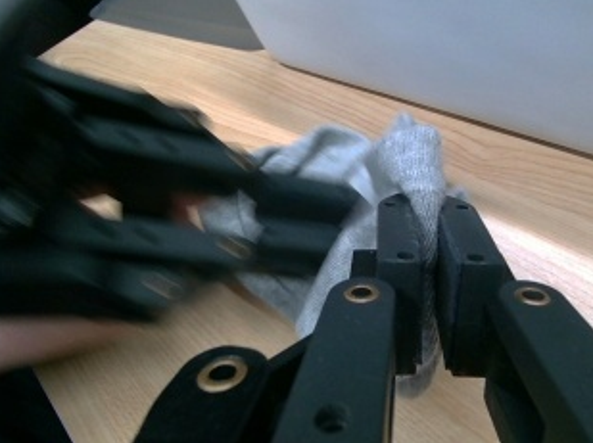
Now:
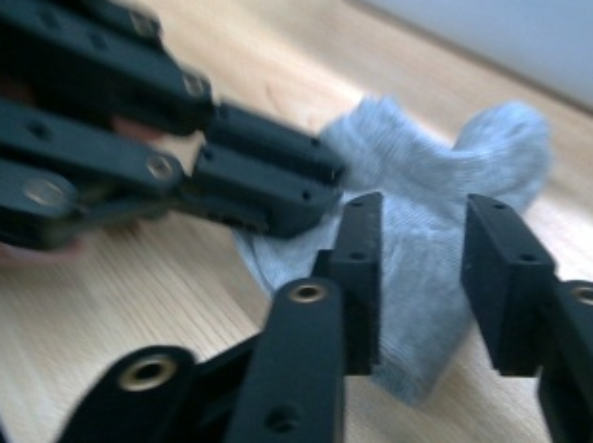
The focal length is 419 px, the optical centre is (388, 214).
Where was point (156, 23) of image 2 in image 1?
moved
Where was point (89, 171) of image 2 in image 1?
moved
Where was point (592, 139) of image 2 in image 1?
[456, 136]
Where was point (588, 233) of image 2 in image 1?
hidden
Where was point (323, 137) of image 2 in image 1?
moved
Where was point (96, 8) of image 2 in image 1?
moved
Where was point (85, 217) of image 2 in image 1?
moved
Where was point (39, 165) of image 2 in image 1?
moved
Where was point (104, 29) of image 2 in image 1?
moved
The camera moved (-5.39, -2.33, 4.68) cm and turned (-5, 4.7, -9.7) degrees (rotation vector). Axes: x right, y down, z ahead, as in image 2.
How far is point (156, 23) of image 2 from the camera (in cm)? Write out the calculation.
In image 1: it moved, so can't triangulate
Depth: about 12.1 cm
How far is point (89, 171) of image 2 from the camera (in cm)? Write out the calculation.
In image 1: it moved, so can't triangulate
Depth: about 9.1 cm
